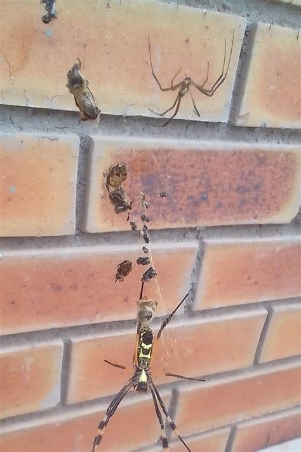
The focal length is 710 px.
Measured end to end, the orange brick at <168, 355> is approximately 20.6 cm.
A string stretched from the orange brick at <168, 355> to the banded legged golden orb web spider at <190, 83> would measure 29.0 cm.
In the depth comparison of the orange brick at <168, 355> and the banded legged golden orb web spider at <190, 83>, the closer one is the banded legged golden orb web spider.
